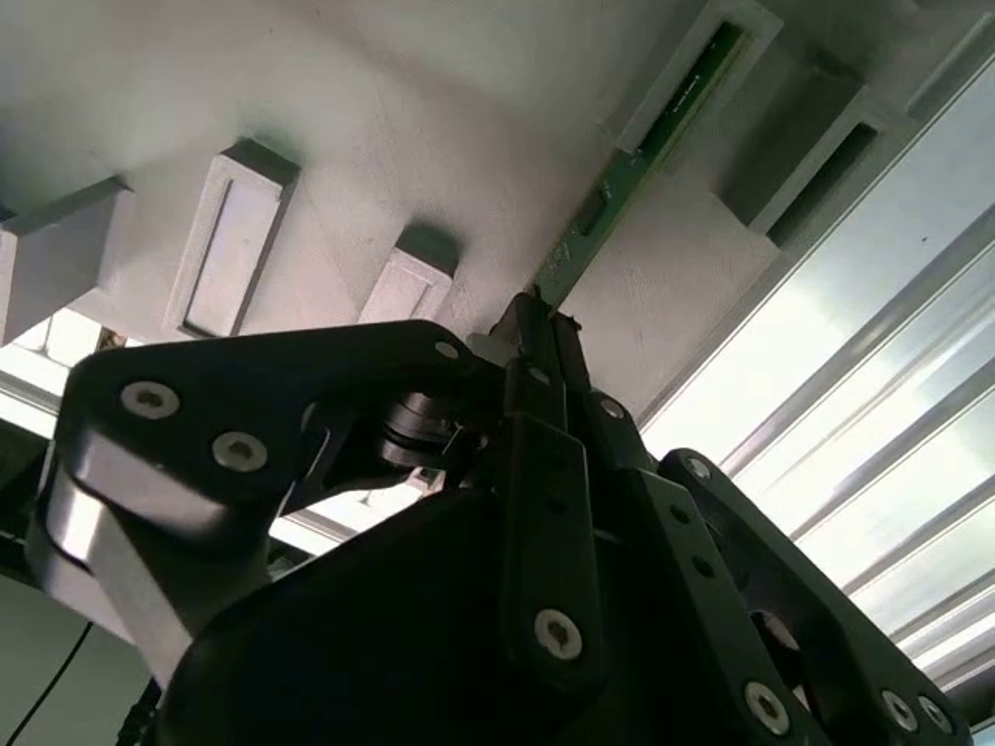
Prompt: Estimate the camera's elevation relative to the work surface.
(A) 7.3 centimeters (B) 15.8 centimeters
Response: B

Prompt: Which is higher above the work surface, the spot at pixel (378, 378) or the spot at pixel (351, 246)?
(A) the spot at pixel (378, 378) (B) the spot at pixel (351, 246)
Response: A

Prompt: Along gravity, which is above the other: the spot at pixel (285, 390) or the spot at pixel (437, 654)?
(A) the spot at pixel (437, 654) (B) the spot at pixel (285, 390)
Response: A

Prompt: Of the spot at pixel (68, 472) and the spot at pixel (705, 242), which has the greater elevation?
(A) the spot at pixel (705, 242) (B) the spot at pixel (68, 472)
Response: B

